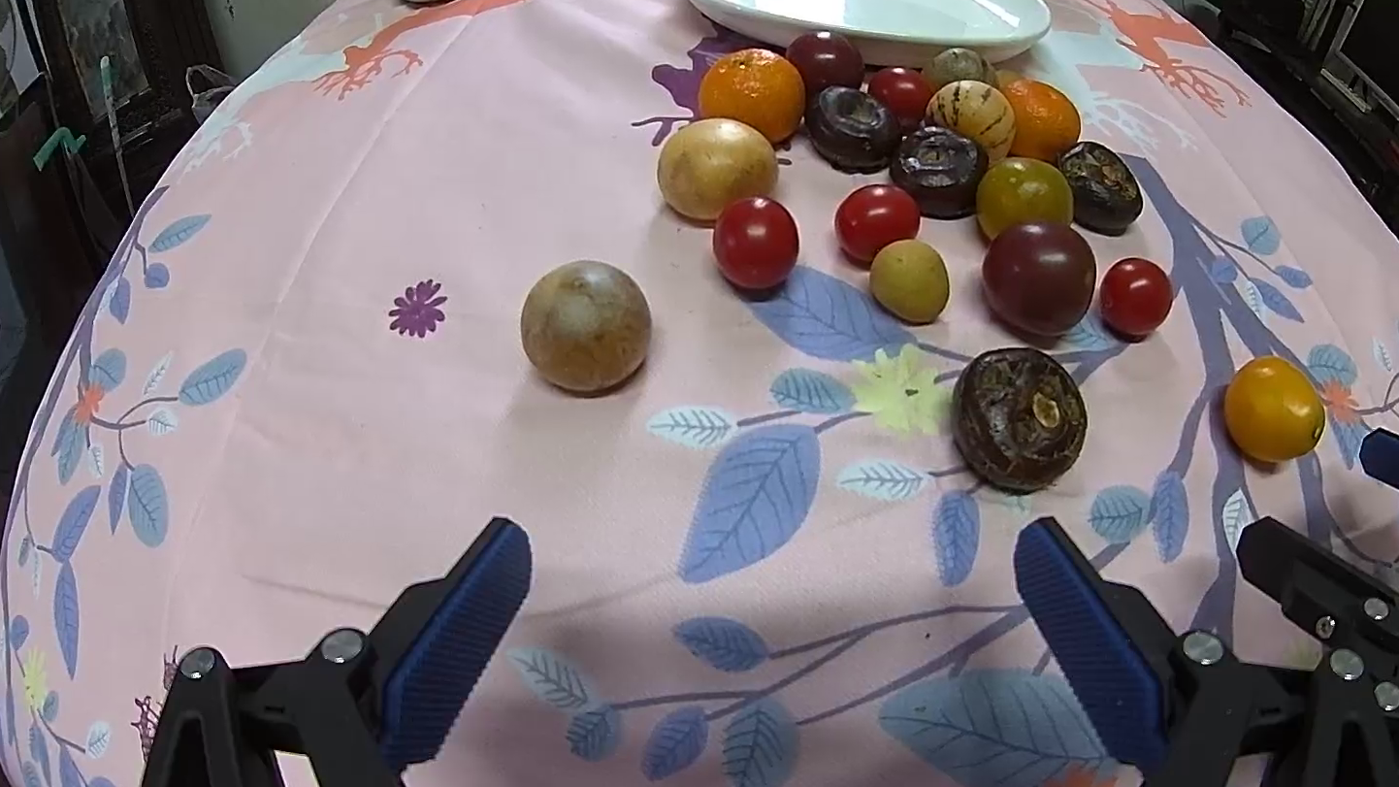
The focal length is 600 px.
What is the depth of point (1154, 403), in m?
0.182
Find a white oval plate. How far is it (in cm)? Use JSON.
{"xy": [907, 0], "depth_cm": 37.7}
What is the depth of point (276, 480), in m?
0.148
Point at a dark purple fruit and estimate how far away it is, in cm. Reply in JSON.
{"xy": [854, 131], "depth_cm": 23.8}
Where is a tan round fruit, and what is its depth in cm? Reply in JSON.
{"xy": [719, 162], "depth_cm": 20.9}
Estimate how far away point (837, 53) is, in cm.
25.7
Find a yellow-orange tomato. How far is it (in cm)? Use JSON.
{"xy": [1274, 411], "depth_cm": 15.0}
